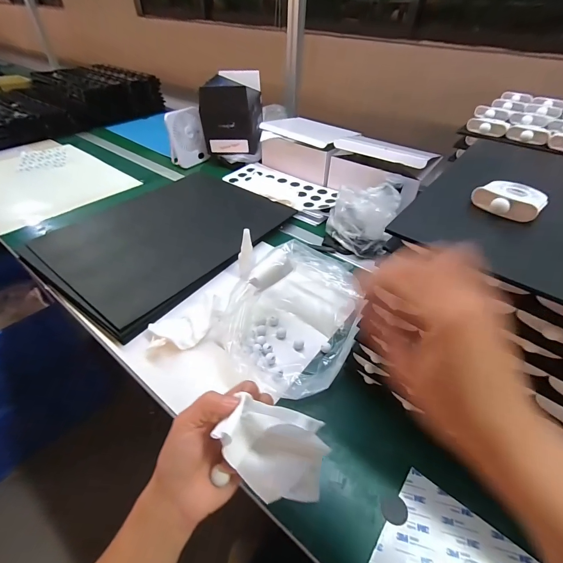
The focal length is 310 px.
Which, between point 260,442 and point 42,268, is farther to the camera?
point 42,268

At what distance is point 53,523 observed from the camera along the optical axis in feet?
3.76

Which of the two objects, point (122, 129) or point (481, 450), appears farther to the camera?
point (122, 129)

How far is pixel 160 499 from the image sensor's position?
25.9cm

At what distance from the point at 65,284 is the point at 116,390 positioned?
89.7cm

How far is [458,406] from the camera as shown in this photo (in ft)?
0.56

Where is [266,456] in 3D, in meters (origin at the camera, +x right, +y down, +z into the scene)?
(-0.014, 0.155, 0.270)

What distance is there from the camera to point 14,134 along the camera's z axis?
1.08 m

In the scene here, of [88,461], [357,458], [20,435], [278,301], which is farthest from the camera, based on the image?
[88,461]

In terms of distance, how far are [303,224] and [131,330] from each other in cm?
46.1

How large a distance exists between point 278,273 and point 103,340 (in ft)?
1.00

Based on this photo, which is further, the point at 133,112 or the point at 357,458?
the point at 133,112

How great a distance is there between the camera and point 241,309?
1.561 feet

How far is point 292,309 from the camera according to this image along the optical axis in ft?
1.84

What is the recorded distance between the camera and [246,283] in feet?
1.57

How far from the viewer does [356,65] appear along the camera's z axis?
1.45 m

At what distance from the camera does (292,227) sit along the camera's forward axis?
767 millimetres

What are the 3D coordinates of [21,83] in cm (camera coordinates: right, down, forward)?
(-122.5, -93.0, 143.6)

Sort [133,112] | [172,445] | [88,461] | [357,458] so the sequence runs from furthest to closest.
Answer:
1. [133,112]
2. [88,461]
3. [357,458]
4. [172,445]

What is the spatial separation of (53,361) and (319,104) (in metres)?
1.67

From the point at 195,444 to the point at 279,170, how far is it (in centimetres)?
89.4

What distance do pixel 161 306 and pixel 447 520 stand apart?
506 mm

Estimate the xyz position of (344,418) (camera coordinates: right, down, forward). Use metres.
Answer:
(0.086, 0.188, 0.419)
